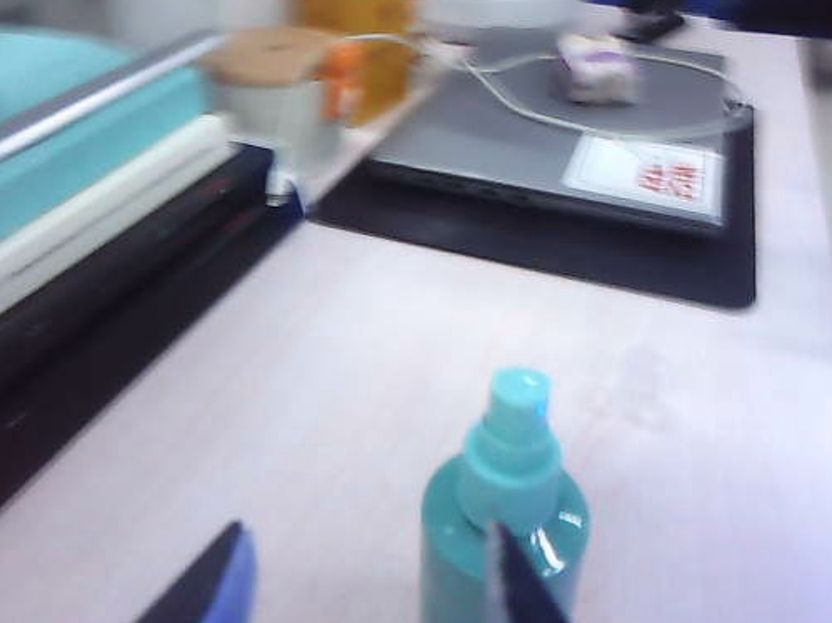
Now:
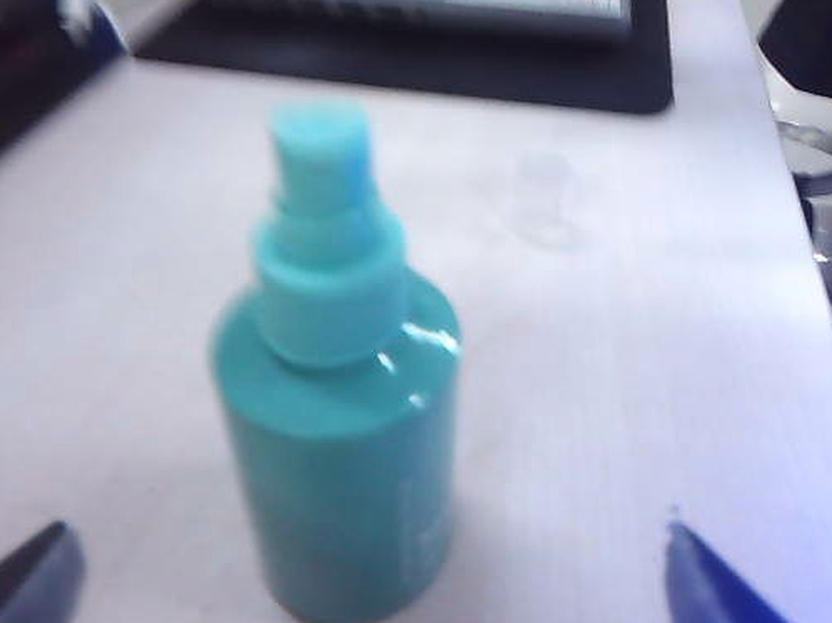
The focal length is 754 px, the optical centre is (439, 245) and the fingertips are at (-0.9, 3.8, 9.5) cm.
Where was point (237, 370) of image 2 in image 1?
[442, 527]
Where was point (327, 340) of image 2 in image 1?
[508, 518]
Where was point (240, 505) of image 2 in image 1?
[418, 619]
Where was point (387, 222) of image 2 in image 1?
[553, 445]
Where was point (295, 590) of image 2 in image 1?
out of view
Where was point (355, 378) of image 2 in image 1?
[519, 543]
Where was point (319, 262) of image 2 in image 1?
[511, 470]
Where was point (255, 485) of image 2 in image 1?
[439, 606]
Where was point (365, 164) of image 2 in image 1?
[544, 410]
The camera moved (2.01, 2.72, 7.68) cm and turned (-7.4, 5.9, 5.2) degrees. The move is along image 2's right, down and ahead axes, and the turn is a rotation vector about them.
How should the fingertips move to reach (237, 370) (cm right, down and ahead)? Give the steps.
Match in image 1: (442, 527)
Lens distortion: small
Corrected for the turn = (442, 527) rotated by (7.4, -5.9, -5.2) degrees = (386, 423)
Disparity in x = 386 - 237 = 149 px
Pixels from centre = 386 - 439 = -53 px
Depth = (focal length · move right - pixels from centre · move ahead) / disparity = (754 · 2.01 - (-53) · 7.68) / 149 = (1515.54 - (-407.04)) / 149 = 1922.58 / 149 = 12.9 cm
Right of the camera = (x - centre x) · depth / focal length = (237 - 439) · 12.9 / 754 = -3.5 cm
Down from the camera = (y - centre y) · depth / focal length = (370 - 245) · 12.9 / 754 = 2.1 cm
Offset = (right, down, depth) - fingertips = (-3.5, 2.1, 12.9) - (-0.9, 3.8, 9.5) = (-2.6, -1.7, 3.4) cm
Between the fingers? no
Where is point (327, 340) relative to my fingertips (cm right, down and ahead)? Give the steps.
Match in image 1: (508, 518)
Lens distortion: small
Corrected for the turn = (508, 518) rotated by (7.4, -5.9, -5.2) degrees = (448, 408)
Disparity in x = 448 - 327 = 121 px
Pixels from centre = 448 - 439 = 9 px
Depth = (focal length · move right - pixels from centre · move ahead) / disparity = (754 · 2.01 - 9 · 7.68) / 121 = (1515.54 - 69.12) / 121 = 1446.42 / 121 = 12.0 cm
Right of the camera = (x - centre x) · depth / focal length = (327 - 439) · 12.0 / 754 = -1.8 cm
Down from the camera = (y - centre y) · depth / focal length = (340 - 245) · 12.0 / 754 = 1.5 cm
Offset = (right, down, depth) - fingertips = (-1.8, 1.5, 12.0) - (-0.9, 3.8, 9.5) = (-0.9, -2.3, 2.5) cm
Between the fingers? no
